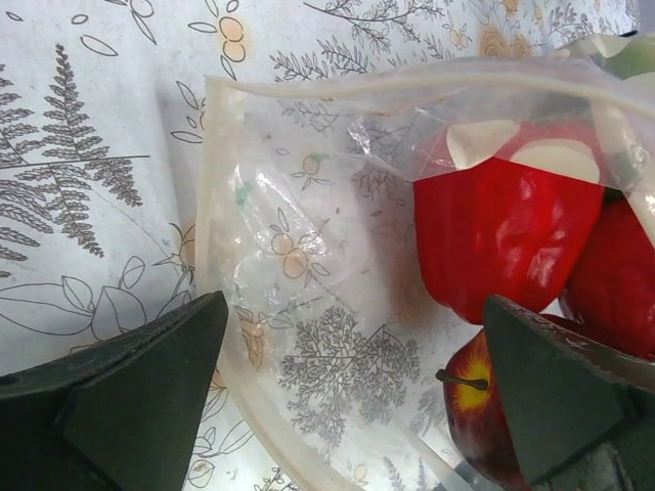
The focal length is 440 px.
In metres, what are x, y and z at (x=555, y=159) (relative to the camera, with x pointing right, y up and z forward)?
(0.081, 0.031, 0.150)

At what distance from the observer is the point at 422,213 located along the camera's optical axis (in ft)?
0.623

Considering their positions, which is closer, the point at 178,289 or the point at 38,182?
the point at 38,182

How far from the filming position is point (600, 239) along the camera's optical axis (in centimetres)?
17.5

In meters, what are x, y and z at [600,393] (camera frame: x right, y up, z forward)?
(0.048, -0.026, 0.073)

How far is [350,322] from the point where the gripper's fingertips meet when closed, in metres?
0.051

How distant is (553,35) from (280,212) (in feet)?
1.021

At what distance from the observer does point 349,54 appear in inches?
8.02

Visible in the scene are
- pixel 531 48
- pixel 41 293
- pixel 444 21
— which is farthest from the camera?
pixel 531 48

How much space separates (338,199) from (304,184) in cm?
1.9

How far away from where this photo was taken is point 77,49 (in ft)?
0.442

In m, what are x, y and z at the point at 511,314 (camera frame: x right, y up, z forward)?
(0.051, -0.019, 0.118)

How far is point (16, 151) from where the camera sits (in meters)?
0.125

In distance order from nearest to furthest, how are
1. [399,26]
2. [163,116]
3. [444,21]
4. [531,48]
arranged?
1. [163,116]
2. [399,26]
3. [444,21]
4. [531,48]

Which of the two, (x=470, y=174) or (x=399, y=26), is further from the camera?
(x=399, y=26)

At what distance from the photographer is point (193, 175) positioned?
156 millimetres

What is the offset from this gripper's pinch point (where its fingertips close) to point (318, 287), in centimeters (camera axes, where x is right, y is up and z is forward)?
(-1.2, 0.2, 3.9)

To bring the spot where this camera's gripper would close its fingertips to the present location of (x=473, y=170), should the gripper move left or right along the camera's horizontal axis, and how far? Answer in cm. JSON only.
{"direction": "right", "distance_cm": 4.7}

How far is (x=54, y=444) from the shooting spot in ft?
0.228

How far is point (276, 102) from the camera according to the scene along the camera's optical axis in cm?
17.6

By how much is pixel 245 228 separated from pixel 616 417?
0.130m

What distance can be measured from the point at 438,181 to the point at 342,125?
4.9 centimetres

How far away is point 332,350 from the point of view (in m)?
0.191

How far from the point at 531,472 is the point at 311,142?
14.1cm

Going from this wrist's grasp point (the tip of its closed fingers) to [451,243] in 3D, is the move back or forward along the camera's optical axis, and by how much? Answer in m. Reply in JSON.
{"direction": "forward", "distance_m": 0.026}

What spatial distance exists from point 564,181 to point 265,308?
4.82 inches

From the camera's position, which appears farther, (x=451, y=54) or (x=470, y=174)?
(x=451, y=54)
